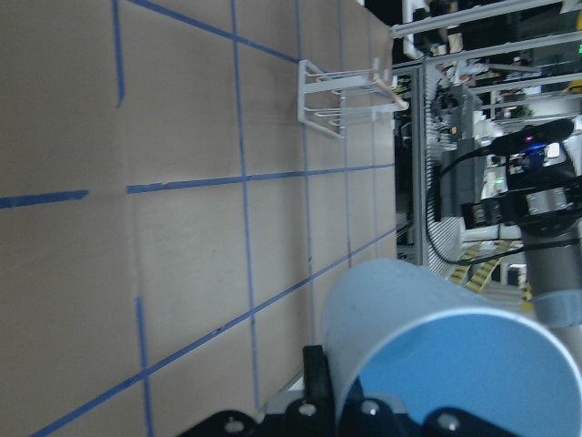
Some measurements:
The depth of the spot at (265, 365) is 34.5 in.
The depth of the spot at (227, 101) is 30.5 in.
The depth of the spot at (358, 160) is 51.2 in.
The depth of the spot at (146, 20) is 24.3 in.
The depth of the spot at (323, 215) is 43.3 in.
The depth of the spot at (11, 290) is 18.2 in.
